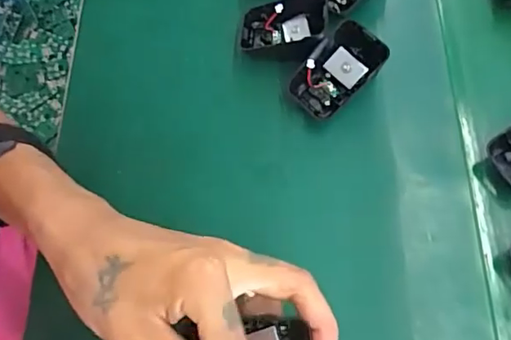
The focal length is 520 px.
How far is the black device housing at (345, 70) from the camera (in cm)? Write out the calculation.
Edge pixels: (299, 107), (372, 34)
Real size ≈ 7.4 cm
Apparent size = √((372 − 299)² + (107 − 34)²) = 103 px
Depth = focal length × real size / apparent size = 520 × 7.4 / 103 = 37.4 cm
